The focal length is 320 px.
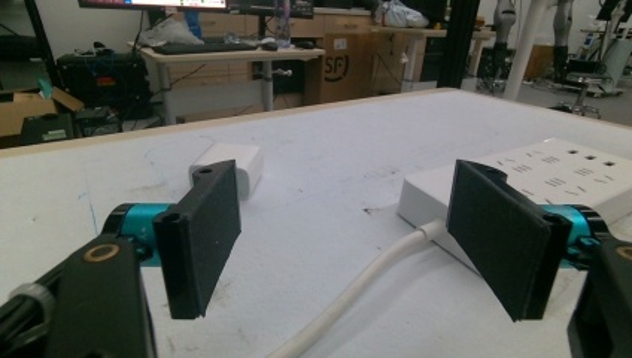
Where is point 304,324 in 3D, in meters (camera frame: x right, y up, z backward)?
(-0.005, -0.069, -0.154)

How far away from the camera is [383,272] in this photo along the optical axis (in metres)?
0.188

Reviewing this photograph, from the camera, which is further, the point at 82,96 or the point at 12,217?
the point at 82,96

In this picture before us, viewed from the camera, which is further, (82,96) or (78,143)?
(82,96)

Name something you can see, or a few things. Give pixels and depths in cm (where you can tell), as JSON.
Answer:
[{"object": "cable", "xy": [358, 291]}, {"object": "strip", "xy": [544, 175], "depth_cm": 24.8}]

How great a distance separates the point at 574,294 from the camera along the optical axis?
0.179 metres

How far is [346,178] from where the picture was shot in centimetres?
29.4

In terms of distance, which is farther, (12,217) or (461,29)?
(461,29)

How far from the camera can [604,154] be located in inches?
11.48

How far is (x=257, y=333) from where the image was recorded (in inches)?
5.87

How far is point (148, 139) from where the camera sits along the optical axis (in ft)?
1.180

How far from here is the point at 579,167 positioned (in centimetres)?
26.2

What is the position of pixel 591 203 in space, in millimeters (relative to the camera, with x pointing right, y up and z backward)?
(182, -16, -212)

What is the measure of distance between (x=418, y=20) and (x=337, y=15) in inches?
27.79

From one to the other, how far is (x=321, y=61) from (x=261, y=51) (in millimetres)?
1119

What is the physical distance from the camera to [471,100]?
0.597 meters

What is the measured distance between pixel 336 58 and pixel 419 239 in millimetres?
2545

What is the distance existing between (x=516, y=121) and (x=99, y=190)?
0.534 meters
